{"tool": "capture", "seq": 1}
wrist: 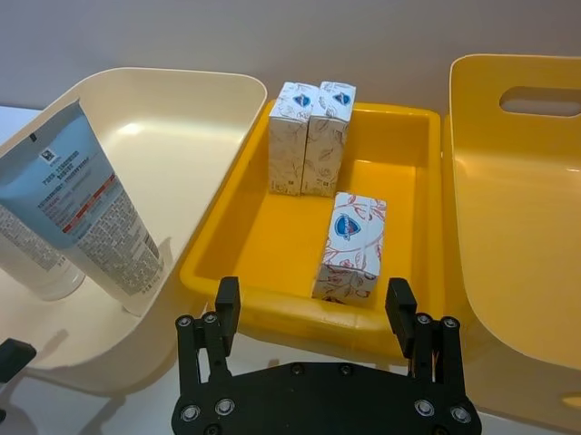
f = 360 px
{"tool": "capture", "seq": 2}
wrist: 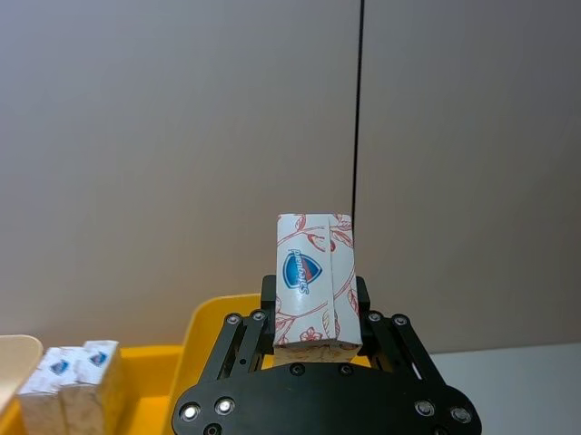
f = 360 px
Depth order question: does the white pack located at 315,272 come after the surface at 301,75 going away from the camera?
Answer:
no
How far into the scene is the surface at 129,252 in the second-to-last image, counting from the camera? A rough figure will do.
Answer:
26 centimetres
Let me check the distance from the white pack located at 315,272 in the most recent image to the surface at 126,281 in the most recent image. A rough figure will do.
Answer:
35 centimetres
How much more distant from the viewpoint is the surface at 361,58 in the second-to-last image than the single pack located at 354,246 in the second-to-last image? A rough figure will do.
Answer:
15 centimetres
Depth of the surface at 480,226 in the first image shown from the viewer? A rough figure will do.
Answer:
35 centimetres
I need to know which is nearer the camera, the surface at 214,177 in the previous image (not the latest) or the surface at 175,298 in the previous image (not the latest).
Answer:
the surface at 175,298 in the previous image (not the latest)
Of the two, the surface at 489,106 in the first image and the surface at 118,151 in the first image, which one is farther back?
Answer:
the surface at 118,151 in the first image
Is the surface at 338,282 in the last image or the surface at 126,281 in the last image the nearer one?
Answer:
the surface at 338,282 in the last image
